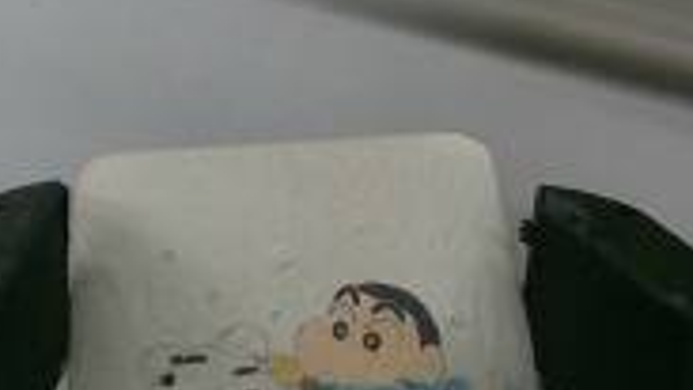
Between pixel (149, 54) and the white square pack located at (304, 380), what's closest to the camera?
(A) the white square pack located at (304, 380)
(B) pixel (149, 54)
(A) the white square pack located at (304, 380)
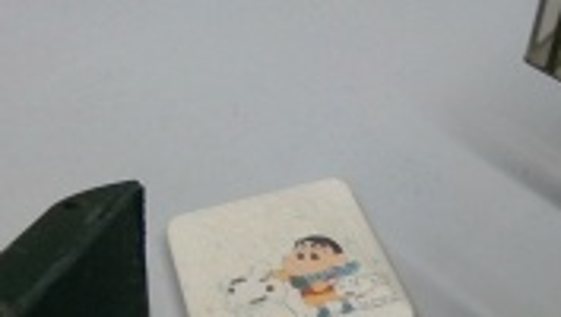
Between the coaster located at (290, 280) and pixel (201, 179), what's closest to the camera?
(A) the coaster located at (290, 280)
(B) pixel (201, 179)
(A) the coaster located at (290, 280)
